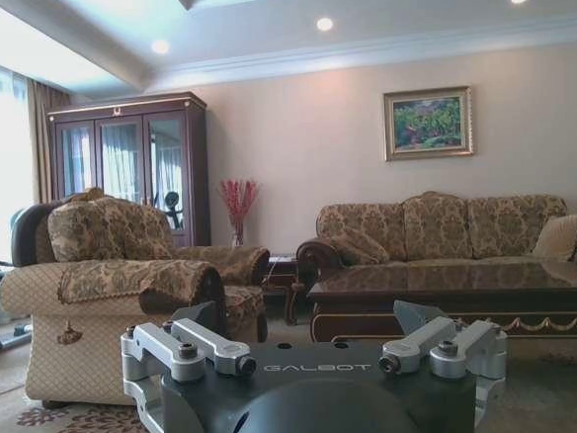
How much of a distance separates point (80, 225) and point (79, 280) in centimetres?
29.8

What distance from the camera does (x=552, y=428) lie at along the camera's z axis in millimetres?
1435

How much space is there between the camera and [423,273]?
2056 mm

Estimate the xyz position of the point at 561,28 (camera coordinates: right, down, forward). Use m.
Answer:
(2.408, -1.660, 3.447)

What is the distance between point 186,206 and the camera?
3.631 meters

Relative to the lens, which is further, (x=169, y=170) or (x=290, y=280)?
(x=169, y=170)

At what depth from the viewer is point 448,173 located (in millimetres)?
3603

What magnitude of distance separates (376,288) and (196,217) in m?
2.366

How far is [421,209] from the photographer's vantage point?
3.383m

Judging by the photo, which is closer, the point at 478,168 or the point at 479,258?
the point at 479,258

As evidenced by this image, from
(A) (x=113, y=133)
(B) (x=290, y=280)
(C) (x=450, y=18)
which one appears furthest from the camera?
(A) (x=113, y=133)

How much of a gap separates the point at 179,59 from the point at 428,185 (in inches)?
108.14

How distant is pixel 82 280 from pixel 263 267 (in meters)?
1.158

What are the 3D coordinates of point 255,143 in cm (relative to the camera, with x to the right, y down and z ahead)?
(-33.4, -72.9, 392.1)

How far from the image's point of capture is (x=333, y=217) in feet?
11.393

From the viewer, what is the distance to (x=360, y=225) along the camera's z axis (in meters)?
3.414

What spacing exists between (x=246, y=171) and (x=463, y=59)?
229.2 centimetres

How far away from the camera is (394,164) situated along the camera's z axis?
3.687 m

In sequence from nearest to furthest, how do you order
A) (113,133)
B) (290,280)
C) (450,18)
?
(290,280) < (450,18) < (113,133)

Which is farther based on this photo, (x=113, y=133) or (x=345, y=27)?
(x=113, y=133)

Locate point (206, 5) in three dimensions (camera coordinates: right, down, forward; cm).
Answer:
(-62.5, -161.6, 296.9)

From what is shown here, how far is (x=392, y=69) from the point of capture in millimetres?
3699

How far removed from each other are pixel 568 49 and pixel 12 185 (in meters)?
5.167
